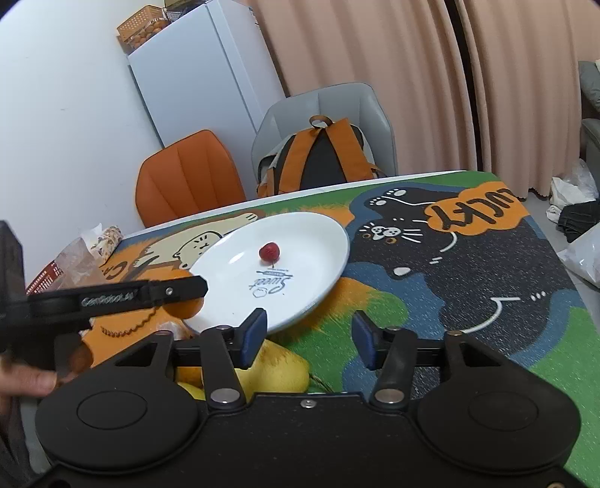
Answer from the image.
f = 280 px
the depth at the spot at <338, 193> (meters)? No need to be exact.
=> 0.47
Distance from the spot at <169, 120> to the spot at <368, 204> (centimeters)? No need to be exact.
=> 111
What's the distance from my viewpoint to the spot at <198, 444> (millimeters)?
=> 41
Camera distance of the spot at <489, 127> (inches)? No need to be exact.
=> 47
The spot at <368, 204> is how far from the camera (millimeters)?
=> 417
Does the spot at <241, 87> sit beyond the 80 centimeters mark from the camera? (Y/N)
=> Y
